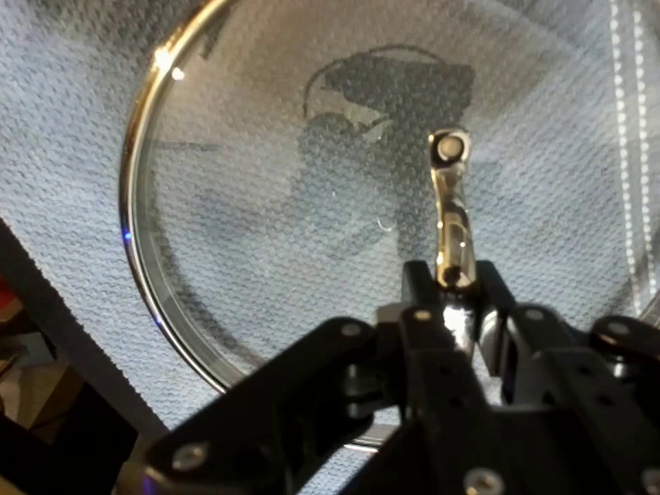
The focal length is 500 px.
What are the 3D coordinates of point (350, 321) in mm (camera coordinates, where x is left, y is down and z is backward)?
(-5, 18, -123)

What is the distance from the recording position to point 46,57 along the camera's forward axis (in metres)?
0.211

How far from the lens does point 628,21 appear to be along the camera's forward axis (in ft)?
0.664

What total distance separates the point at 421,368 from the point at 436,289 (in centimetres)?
5.2

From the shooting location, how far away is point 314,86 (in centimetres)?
21.6

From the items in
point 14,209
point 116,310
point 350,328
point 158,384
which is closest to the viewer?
point 350,328

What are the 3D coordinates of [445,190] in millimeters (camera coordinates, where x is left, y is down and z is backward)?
(-38, -19, -164)

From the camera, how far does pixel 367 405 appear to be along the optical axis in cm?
12.2

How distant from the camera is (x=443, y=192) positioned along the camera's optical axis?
0.164 m

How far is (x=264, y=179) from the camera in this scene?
237 millimetres

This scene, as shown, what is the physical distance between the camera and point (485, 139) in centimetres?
22.8

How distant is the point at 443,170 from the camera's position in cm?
16.5

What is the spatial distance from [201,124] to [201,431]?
16.2cm

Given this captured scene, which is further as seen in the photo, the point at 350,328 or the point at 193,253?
the point at 193,253

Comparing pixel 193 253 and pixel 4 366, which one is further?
pixel 4 366

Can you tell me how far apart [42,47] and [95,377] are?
0.590 ft

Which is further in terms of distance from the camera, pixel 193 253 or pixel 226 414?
pixel 193 253

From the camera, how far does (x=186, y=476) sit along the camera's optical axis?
8.0 cm

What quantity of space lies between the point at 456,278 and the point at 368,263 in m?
0.110

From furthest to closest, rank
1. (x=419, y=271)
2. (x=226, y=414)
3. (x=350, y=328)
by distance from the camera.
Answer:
(x=419, y=271), (x=350, y=328), (x=226, y=414)

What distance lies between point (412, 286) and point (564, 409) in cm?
6.5

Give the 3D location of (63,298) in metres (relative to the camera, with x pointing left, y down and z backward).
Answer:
(0.136, 0.026, -0.268)

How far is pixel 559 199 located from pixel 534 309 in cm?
13.4
